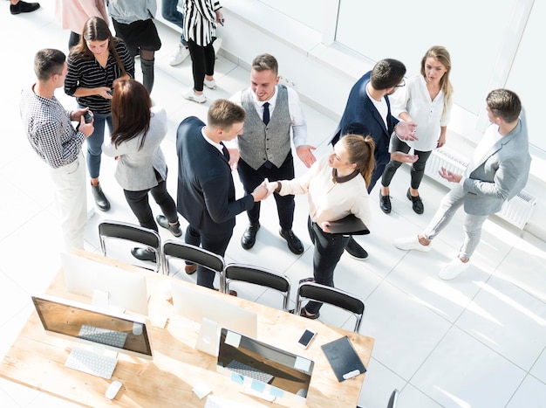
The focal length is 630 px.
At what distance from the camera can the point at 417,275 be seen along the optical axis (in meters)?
5.26

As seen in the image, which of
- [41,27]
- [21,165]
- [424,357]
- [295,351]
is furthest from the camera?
[41,27]

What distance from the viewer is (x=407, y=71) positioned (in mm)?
5770

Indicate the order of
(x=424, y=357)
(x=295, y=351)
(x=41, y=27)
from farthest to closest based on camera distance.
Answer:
(x=41, y=27) > (x=424, y=357) > (x=295, y=351)

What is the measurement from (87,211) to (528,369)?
3.65m

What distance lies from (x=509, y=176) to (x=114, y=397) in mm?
2862

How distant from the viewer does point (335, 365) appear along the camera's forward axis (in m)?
3.84

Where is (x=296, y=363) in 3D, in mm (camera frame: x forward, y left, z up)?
(3324, -121, -833)

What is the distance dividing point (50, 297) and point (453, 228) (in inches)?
140

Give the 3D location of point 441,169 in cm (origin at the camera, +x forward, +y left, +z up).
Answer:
(447, -119, 24)

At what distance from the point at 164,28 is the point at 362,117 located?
3.82 meters

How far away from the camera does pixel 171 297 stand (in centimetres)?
411

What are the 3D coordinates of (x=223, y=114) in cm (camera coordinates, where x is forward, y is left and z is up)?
(371, 29, 53)

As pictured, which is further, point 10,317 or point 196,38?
point 196,38

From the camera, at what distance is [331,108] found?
6301mm

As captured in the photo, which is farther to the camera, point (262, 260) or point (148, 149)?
point (262, 260)

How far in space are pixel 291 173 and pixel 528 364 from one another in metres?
2.28

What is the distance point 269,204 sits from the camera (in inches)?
225

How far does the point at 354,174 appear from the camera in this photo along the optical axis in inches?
155

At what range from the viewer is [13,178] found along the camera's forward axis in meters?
5.77

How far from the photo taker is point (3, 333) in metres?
4.74

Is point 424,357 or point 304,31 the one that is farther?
point 304,31

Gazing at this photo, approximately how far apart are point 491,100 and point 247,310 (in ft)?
6.90
